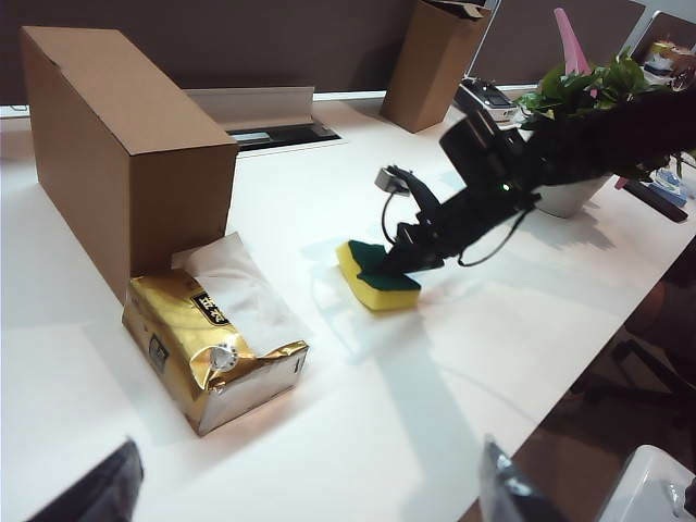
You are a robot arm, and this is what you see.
Query: Looking at the image, does the tissue pack near column 213, row 375 sit to the right of the end effector? Write 1 for yes and 0 for no.
Result: 0
Query: The box near column 136, row 163, relative to the gripper: left side or right side?
Result: Left.
Query: Along the approach axis only, how far from the fingertips to the tissue pack near column 213, row 375? Measure in inches.
Result: 8.6 inches.
